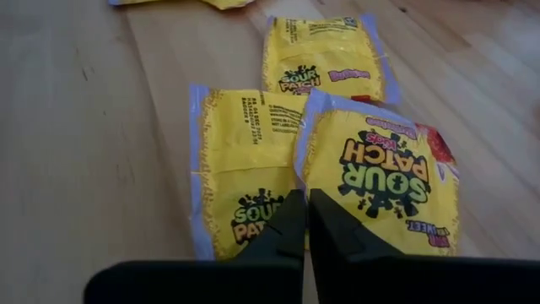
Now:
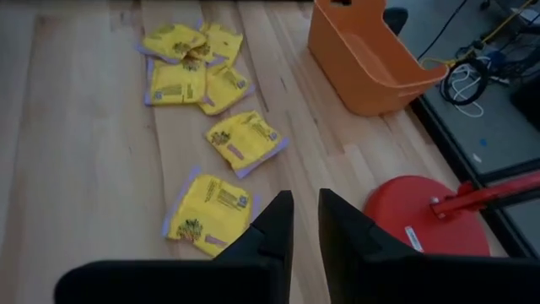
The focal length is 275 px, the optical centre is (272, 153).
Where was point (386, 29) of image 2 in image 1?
out of view
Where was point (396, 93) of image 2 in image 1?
out of view
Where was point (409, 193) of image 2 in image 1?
out of view
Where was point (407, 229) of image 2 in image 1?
out of view
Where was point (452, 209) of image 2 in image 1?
out of view
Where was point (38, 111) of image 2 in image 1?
out of view
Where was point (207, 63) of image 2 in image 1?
out of view
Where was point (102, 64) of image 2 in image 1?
out of view
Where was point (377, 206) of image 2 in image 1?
out of view
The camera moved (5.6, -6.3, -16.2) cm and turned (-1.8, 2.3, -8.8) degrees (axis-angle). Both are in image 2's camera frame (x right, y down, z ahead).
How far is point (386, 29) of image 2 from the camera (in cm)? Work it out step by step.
In image 1: out of view, so can't triangulate
Depth by eye ≈ 45.8 cm
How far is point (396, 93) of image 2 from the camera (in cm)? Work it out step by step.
In image 1: out of view, so can't triangulate
Depth by eye ≈ 35.6 cm
